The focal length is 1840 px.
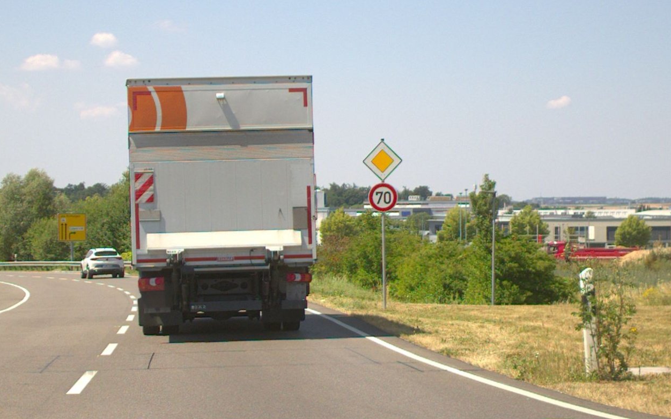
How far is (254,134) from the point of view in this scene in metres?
24.6

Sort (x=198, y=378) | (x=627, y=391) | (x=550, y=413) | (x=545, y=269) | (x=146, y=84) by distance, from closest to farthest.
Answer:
(x=550, y=413) < (x=627, y=391) < (x=198, y=378) < (x=146, y=84) < (x=545, y=269)

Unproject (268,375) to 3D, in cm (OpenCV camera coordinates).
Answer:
(-65, 162, 1793)

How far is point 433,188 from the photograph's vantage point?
121 feet

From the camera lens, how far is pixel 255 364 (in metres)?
19.7

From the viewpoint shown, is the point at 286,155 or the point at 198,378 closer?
the point at 198,378

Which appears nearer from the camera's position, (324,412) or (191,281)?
(324,412)

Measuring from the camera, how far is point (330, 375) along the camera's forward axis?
58.5ft

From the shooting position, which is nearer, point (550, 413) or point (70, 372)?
point (550, 413)

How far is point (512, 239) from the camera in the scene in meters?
70.1

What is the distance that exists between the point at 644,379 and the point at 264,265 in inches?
334

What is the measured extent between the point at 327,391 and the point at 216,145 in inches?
354

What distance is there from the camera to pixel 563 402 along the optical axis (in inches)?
588

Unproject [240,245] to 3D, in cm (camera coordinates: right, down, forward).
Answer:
(-127, 47, 2445)

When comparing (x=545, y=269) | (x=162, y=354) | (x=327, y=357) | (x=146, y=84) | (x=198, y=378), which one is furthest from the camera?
(x=545, y=269)

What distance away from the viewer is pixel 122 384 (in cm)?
1748

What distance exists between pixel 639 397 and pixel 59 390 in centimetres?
532

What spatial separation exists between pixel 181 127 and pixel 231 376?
7105mm

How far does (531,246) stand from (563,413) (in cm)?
5605

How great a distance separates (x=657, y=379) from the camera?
17.1 meters

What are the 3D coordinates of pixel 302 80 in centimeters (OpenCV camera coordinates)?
(-44, -172, 2469)

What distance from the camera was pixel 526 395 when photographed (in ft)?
51.3

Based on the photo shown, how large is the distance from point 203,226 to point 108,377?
21.5 ft
